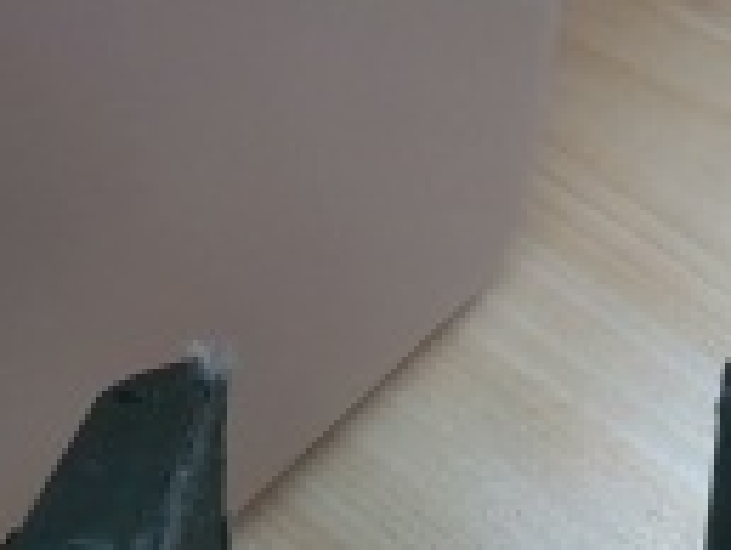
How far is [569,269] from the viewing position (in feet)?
0.646

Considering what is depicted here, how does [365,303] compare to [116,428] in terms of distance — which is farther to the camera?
[365,303]

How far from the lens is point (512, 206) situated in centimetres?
18.6

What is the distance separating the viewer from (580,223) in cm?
20.3

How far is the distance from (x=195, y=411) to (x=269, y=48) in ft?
0.144

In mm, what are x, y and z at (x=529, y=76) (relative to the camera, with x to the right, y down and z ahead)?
(22, -26, 166)

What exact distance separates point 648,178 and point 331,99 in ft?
0.298

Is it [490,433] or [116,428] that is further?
[490,433]

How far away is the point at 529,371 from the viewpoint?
0.610ft

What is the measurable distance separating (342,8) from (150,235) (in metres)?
0.036

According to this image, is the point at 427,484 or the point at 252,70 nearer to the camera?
the point at 252,70

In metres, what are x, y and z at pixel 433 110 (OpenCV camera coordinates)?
(0.008, -0.020, 0.151)

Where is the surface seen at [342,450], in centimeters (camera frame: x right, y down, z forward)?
(-0.3, 2.6, 17.8)

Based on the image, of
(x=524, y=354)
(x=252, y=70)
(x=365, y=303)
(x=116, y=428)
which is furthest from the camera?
(x=524, y=354)

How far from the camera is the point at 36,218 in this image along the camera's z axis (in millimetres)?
106

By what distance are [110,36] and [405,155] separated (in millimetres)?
54

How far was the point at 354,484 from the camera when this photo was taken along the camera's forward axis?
0.175 m

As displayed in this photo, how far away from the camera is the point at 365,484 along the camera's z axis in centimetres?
17.5

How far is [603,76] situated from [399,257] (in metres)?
0.076

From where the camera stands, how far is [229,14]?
114 mm

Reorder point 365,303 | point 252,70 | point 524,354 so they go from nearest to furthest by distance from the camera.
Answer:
point 252,70
point 365,303
point 524,354

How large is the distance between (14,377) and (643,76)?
153 mm

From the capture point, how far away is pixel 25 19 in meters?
0.097
